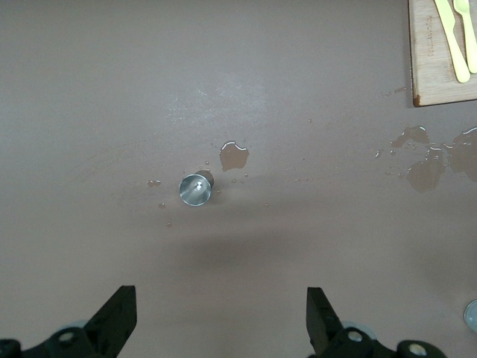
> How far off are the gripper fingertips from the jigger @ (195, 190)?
Around 0.280 metres to the jigger @ (195, 190).
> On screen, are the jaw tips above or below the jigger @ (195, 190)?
In the shot, the jaw tips are below the jigger @ (195, 190).
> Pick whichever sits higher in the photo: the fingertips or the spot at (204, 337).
The fingertips are higher in the photo.
